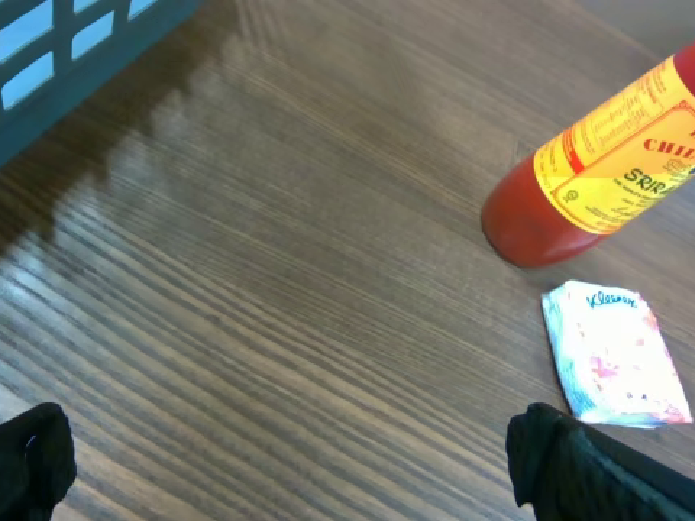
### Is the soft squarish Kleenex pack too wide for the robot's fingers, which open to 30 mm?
yes

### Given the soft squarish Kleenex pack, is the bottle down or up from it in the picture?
up

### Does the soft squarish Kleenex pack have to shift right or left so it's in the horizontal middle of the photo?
left

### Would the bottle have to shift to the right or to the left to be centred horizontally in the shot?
left

